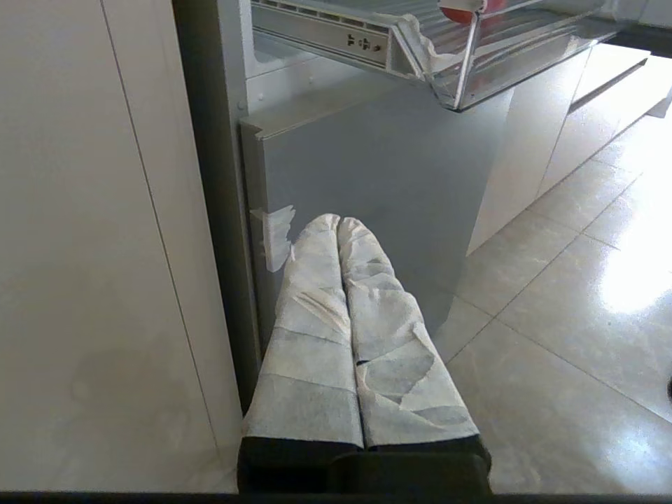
[request] From where this photo was taken, how far away is the spot at pixel <379, 64>?
[reply] Its depth is about 42.6 cm.
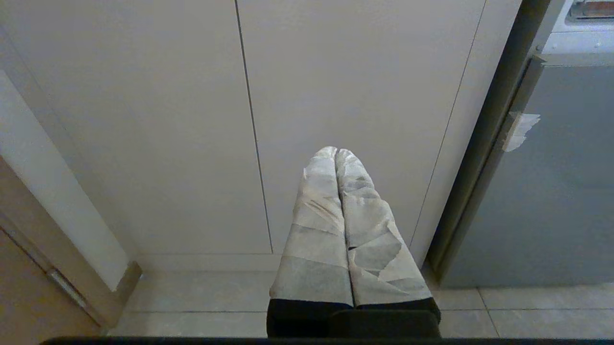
[request] From where this photo was taken, how far away is the spot at pixel <114, 238>?
[reply] Its depth is about 100.7 cm.
